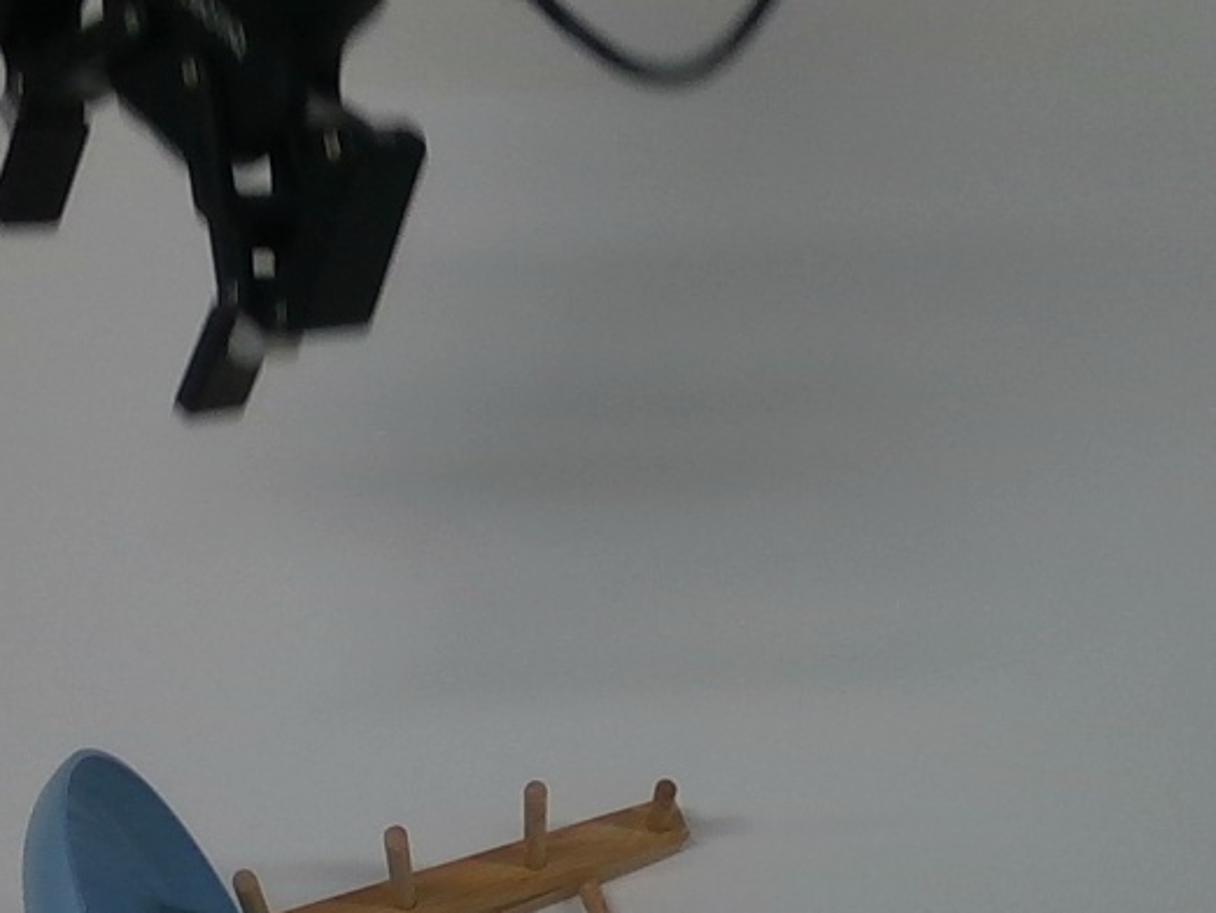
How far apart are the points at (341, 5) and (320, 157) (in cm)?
3.9
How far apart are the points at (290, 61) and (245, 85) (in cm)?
1.6
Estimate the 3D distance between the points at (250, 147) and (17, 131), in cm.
9.1
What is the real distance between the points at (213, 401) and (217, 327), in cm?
2.3
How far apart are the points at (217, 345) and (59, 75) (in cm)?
8.6
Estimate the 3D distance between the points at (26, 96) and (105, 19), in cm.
4.9
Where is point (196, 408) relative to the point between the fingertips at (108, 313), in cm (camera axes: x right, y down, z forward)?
3.0, 3.1, -2.5
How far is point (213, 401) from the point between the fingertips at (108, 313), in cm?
5.5
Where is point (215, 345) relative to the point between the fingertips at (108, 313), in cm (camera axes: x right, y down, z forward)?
3.7, 1.5, -3.8
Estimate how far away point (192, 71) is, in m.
0.53
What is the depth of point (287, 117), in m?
0.53
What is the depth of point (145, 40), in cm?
54.8
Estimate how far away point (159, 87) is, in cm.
54.9
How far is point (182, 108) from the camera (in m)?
0.53
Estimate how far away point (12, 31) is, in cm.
58.3
